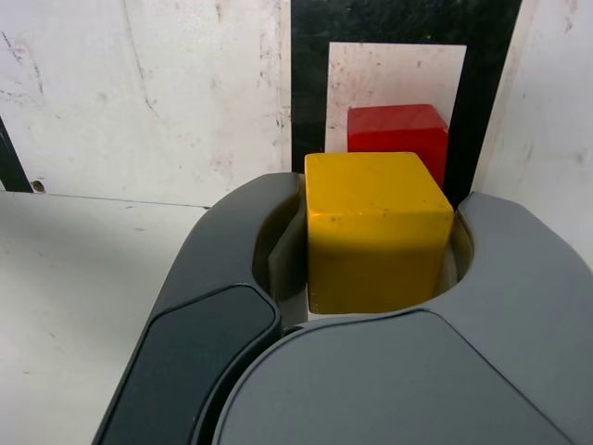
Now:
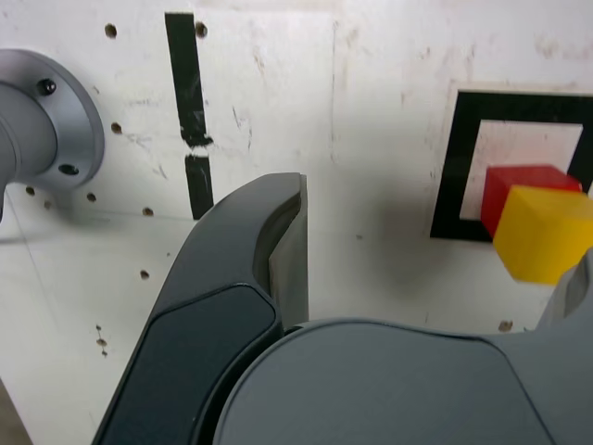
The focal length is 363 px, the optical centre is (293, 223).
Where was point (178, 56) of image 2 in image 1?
out of view
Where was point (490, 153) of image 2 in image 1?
[349, 90]
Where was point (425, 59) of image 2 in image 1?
out of view
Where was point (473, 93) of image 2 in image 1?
[312, 0]
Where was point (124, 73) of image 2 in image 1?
out of view
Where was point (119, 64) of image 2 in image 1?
out of view
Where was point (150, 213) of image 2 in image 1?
out of view
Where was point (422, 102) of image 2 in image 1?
[247, 17]
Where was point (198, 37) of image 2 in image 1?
out of view
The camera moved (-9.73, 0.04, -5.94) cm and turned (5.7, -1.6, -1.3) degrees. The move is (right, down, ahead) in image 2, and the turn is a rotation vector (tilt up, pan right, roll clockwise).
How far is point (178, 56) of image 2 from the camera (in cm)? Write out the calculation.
Match in image 1: out of view, so can't triangulate
Depth ≈ 24.3 cm
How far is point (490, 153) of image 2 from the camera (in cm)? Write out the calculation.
Match in image 1: (349, 90)
Lens distortion: small
With the camera's turn undone = (349, 90) rotated by (-5.7, 1.6, 1.3) degrees = (360, 130)
Parallax in x = 360 − 490 = -130 px
Pixels from centre = 360 − 293 = 67 px
Depth = (focal length × move right − pixels from centre × move ahead) ÷ parallax = (363 × (-9.73) − 67 × (-5.94)) ÷ (-130) = (-3531.99 − (-397.98)) ÷ (-130) = -3134.01 ÷ (-130) = 24.1 cm
